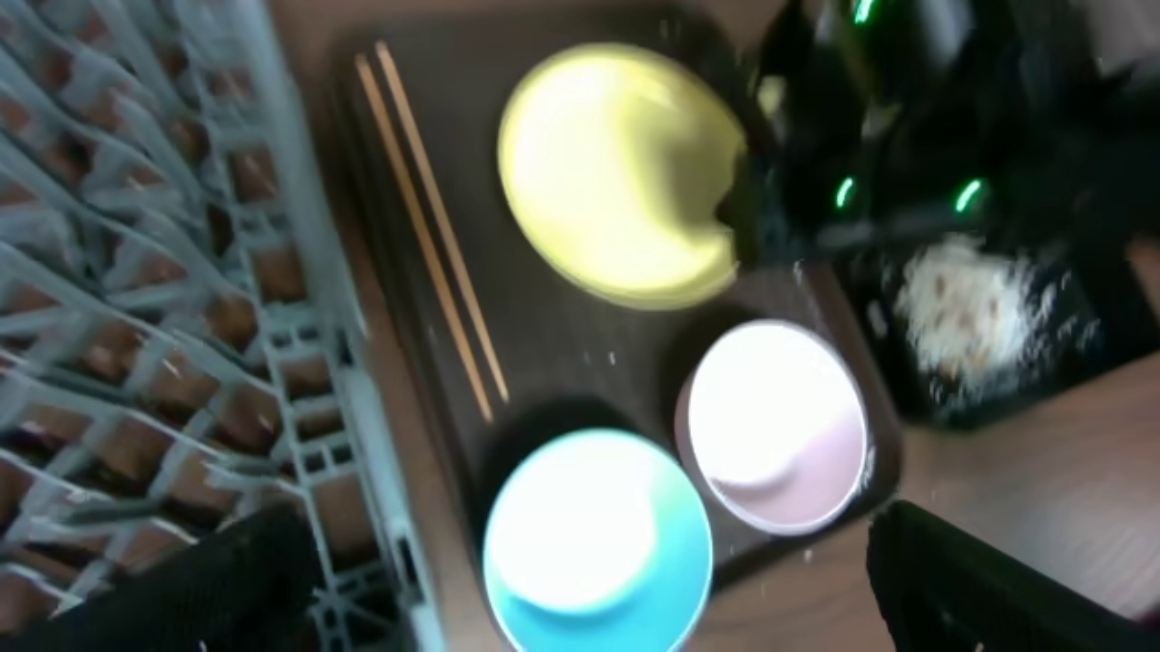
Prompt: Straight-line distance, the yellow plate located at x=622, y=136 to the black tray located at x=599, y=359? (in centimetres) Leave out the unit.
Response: 16.2

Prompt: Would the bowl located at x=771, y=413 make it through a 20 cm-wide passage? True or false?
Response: true

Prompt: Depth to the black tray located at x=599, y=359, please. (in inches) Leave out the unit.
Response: 14.5

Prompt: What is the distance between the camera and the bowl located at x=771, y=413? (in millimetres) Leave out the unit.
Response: 385

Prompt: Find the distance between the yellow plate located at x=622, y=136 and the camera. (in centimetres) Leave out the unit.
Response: 41.4

